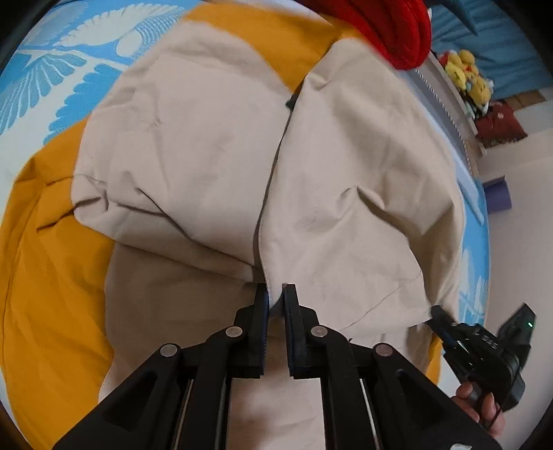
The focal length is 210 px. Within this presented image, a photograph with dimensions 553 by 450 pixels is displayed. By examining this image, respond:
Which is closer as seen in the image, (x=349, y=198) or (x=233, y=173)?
(x=233, y=173)

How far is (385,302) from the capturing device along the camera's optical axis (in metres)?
0.185

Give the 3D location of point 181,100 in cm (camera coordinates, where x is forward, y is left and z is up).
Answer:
(11.2, 6.2, 9.0)

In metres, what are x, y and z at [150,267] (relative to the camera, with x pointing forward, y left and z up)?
(0.107, 0.072, -0.018)

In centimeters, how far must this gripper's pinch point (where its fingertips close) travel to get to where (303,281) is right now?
2.7

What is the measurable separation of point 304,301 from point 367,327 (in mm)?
78

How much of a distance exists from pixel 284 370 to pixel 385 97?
0.291 metres

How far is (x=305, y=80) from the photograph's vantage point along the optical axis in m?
0.158

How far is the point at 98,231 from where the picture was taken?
95mm

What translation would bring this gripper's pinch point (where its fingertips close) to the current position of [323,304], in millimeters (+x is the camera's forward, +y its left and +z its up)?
(23, -37, -17)

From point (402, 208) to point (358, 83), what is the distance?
14.2 cm

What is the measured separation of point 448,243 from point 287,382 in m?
0.234

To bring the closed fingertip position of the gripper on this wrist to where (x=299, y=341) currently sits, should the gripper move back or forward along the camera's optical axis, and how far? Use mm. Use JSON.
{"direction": "back", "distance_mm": 53}

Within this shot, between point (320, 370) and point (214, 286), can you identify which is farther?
point (214, 286)

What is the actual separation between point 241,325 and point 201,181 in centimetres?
8.4

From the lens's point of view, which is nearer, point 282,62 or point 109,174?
point 109,174

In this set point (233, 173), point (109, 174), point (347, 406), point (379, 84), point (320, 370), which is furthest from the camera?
point (379, 84)

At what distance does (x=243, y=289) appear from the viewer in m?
0.131

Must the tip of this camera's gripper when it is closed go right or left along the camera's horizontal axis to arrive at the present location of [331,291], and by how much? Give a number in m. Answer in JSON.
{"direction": "right", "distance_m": 0.045}

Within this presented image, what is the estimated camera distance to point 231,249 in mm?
128

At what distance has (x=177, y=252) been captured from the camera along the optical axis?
0.113m

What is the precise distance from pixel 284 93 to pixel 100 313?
21.1 cm

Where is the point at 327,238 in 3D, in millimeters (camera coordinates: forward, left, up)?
(165, -42, -2)

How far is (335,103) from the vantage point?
0.167m

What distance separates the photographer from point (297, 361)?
69mm

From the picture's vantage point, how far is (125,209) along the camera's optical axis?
10.0cm

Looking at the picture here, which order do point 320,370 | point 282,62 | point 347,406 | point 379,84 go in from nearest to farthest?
point 347,406
point 320,370
point 282,62
point 379,84
